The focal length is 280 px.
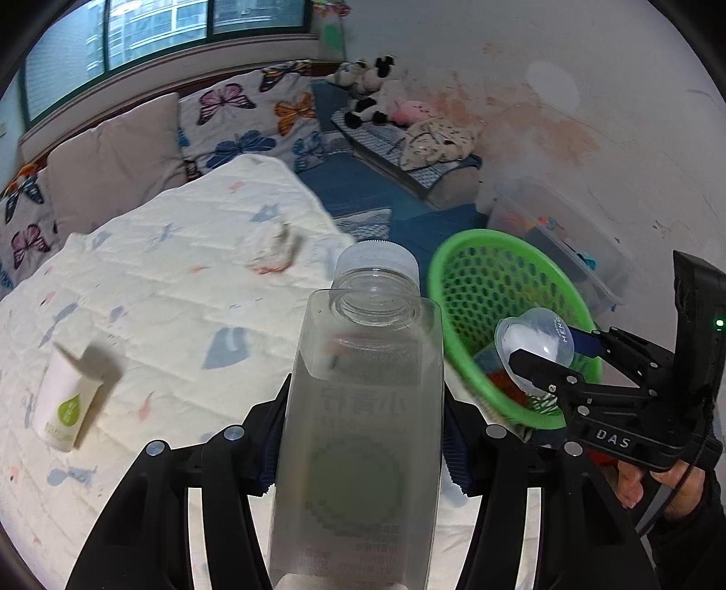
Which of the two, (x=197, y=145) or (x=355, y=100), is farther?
(x=355, y=100)

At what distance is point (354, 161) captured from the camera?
3.687 ft

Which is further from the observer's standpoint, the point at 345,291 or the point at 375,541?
the point at 345,291

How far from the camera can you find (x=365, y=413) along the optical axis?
0.275 ft

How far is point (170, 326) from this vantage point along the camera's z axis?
0.737ft

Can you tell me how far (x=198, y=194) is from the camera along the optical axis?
1.175ft

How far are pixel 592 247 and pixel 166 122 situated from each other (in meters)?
1.474

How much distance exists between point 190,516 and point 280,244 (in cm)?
25.1

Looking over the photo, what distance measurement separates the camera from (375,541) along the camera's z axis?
0.204 feet

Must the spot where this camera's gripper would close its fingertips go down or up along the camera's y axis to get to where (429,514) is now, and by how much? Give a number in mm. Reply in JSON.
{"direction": "down", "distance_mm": 29}

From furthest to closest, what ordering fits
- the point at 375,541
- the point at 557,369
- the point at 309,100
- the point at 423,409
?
the point at 309,100, the point at 557,369, the point at 423,409, the point at 375,541

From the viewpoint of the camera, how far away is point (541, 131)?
629 mm

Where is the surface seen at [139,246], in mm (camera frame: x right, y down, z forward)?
(-299, -84, 282)

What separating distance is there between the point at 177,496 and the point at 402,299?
10.4 centimetres

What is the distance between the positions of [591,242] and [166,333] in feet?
3.399

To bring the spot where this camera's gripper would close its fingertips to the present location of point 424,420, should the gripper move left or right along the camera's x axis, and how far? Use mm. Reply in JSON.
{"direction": "right", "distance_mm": 21}

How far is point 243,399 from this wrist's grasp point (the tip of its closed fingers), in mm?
120

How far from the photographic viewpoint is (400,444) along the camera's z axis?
80mm

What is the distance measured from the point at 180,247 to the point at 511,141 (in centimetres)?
100.6

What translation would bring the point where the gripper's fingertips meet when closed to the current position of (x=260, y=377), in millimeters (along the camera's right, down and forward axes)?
(-82, 21, 80)

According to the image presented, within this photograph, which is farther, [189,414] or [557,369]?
[189,414]

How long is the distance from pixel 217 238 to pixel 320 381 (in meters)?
0.289

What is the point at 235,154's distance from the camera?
0.822 m

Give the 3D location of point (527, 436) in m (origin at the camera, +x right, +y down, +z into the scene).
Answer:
(0.159, 0.122, 0.213)

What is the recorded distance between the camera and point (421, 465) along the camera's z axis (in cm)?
7.7

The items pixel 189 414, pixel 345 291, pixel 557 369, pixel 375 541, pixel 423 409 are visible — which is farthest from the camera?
pixel 189 414

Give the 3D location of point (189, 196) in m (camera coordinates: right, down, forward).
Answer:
(-0.271, -0.176, 0.354)
